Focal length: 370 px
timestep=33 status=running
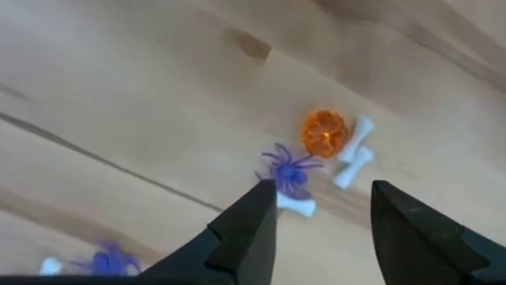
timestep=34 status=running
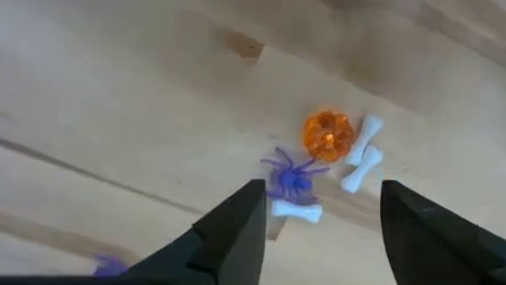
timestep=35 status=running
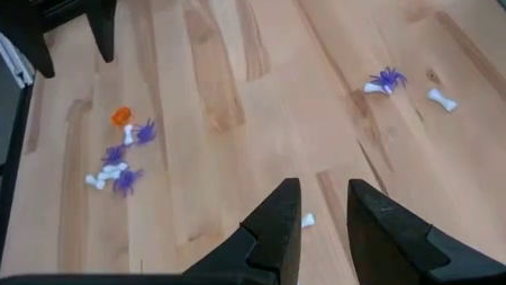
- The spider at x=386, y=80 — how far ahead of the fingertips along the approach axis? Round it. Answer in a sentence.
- The spider at x=386, y=80 is 0.23 metres ahead.
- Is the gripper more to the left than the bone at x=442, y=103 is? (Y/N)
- Y.
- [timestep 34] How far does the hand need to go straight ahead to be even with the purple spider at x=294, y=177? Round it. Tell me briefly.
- 0.06 metres forward.
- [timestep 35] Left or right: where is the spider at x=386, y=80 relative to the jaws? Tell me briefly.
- Right!
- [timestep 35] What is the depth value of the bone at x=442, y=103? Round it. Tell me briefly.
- 0.30 metres or so.
